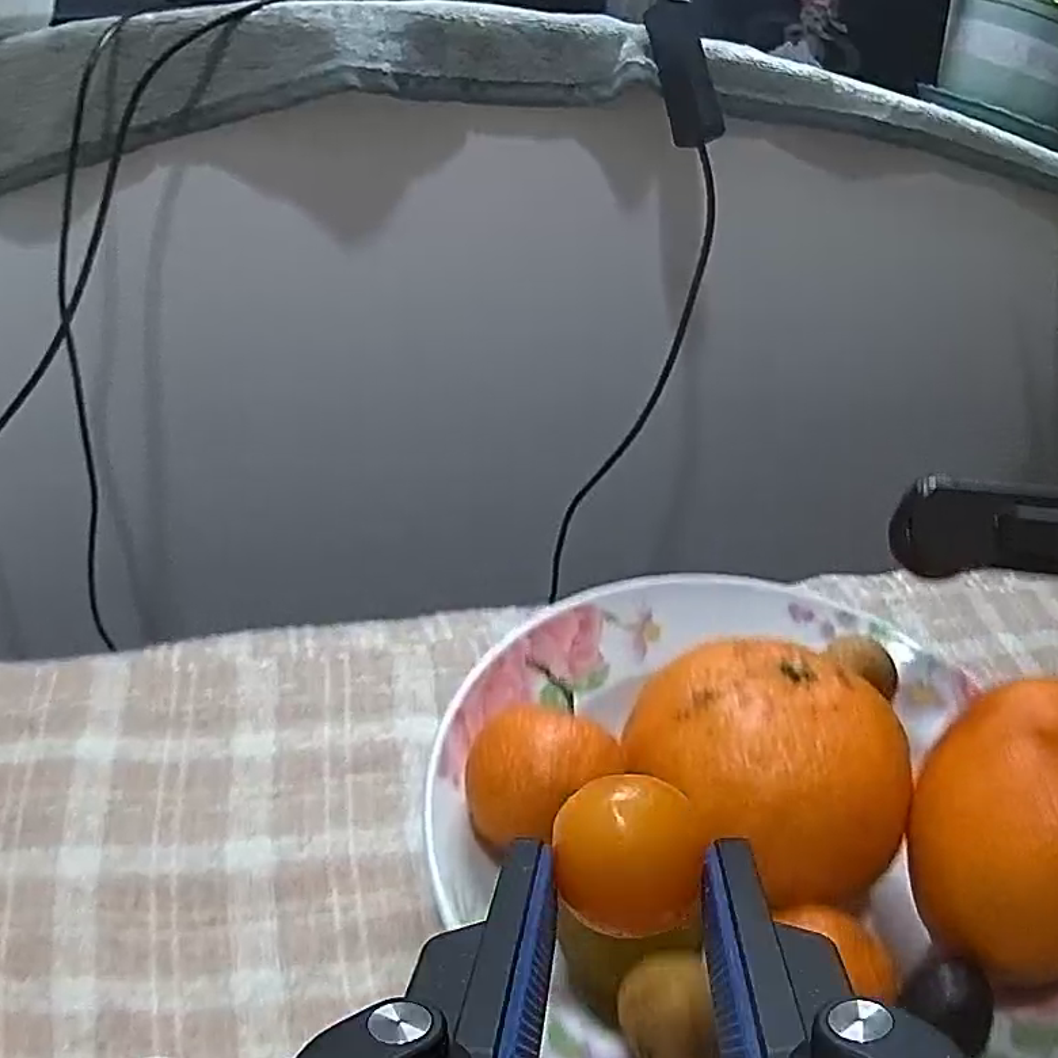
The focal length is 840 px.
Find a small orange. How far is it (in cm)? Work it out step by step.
Location: (627, 834)
Edges: (630, 775), (630, 936)
Size in the image = 936 − 775 = 161 px
Actual size ≈ 2.3 cm
Depth = focal length × actual size ÷ size in the image = 840 × 2.3 ÷ 161 = 12.0 cm
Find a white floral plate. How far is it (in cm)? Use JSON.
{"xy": [596, 644], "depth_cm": 23.9}
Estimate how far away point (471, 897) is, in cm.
16.9
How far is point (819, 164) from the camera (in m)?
0.349
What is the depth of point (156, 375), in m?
0.321
